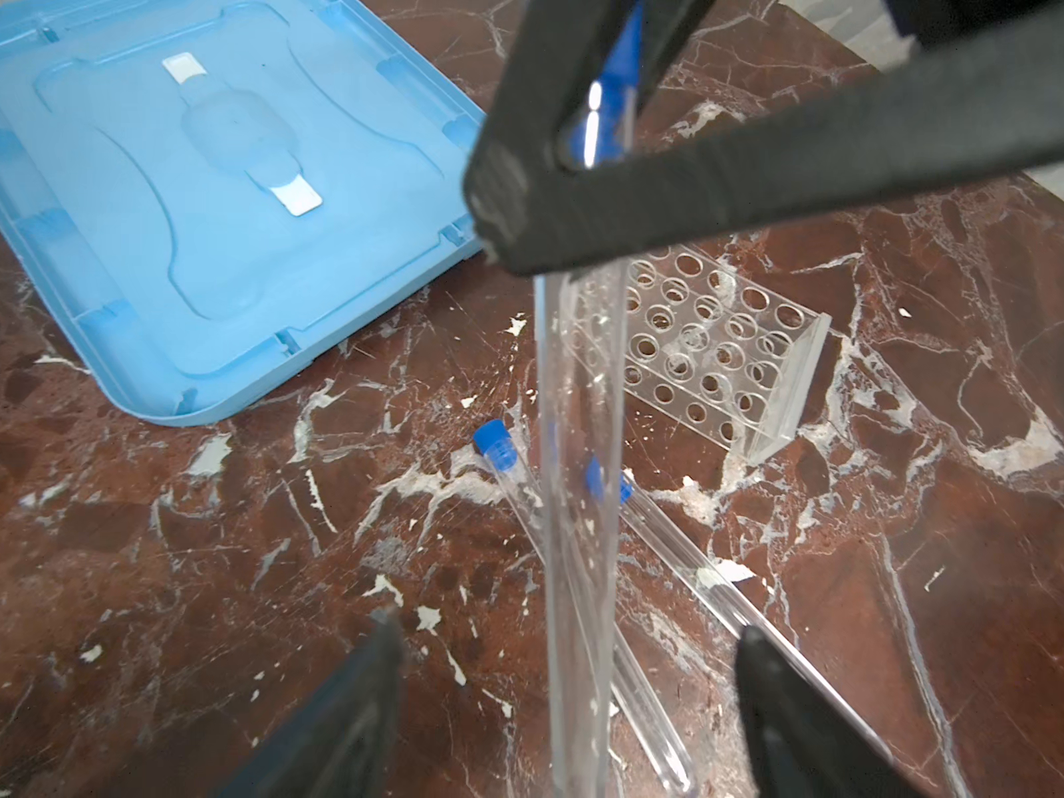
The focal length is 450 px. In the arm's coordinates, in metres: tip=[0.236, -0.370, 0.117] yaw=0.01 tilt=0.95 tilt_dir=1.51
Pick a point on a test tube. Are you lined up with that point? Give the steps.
Test tube: pixel (632, 691)
Going straight down, the gripper lands at: (537, 652)
Gap right in the image ≈ 0.040 m
Gap up in the image ≈ -0.013 m
Image right, in the arm's axes = (cos(yaw), sin(yaw)) = (cos(0.01), sin(0.01)) = (1.000, 0.010)
Image up, in the arm's axes = (-sin(yaw), cos(yaw)) = (-0.010, 1.000)
Move = gap right × image right + gap up × image up = 0.040 × (1.000, 0.010) + (-0.013) × (-0.010, 1.000) = (0.040, -0.013) m
Goal = tip + move = (0.236, -0.370) + (0.040, -0.013) = (0.276, -0.383) m
Length of the move = √(0.040² + (-0.013)²) = 0.042 m
Lined up (within 0.02 m)? 0.042 ≥ 0.02, so no
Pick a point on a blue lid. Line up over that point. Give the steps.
Blue lid: pixel (211, 159)
Going straight down, the gripper lands at: (537, 652)
Gap right in the image ≈ -0.204 m
Gap up in the image ≈ 0.249 m
Image right, in the arm's axes = (cos(yaw), sin(yaw)) = (cos(0.01), sin(0.01)) = (1.000, 0.010)
Image up, in the arm's axes = (-sin(yaw), cos(yaw)) = (-0.010, 1.000)
Move = gap right × image right + gap up × image up = -0.204 × (1.000, 0.010) + 0.249 × (-0.010, 1.000) = (-0.206, 0.247) m
Goal = tip + move = (0.236, -0.370) + (-0.206, 0.247) = (0.030, -0.123) m
Length of the move = √((-0.206)² + 0.247²) = 0.322 m
Lined up before moving (within 0.02 m)? 0.322 ≥ 0.02, so no
